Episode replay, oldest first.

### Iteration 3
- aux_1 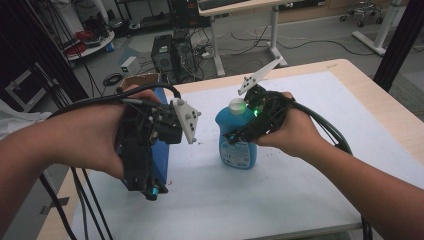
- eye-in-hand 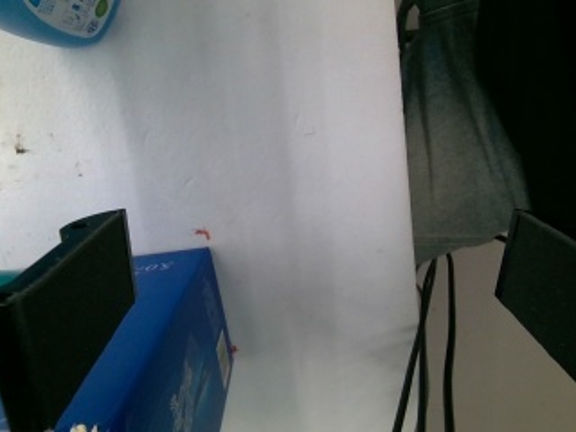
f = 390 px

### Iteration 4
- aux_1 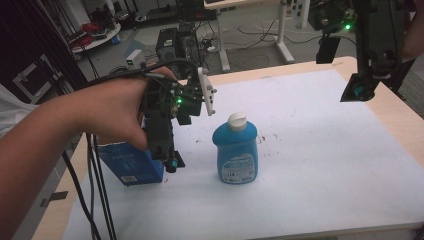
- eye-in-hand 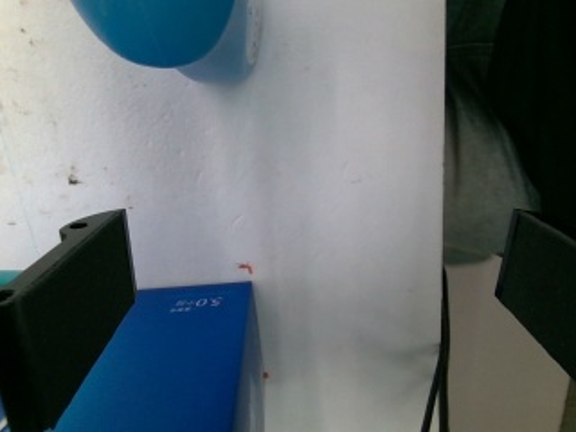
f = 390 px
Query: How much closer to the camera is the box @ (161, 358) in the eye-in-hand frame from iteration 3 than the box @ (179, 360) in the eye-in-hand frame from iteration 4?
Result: 3.8 cm
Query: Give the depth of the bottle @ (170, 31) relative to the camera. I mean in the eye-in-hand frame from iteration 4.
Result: roughly 10.4 cm
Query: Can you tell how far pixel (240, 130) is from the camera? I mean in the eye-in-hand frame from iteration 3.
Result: roughly 25.6 cm
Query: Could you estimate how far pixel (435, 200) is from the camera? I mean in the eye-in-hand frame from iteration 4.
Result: roughly 27.9 cm
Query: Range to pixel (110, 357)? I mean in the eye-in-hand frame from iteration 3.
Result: roughly 16.0 cm
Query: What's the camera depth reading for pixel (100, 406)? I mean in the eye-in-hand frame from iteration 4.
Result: roughly 18.1 cm
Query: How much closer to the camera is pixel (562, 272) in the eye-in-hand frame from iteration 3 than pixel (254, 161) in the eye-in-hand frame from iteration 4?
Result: 18.4 cm
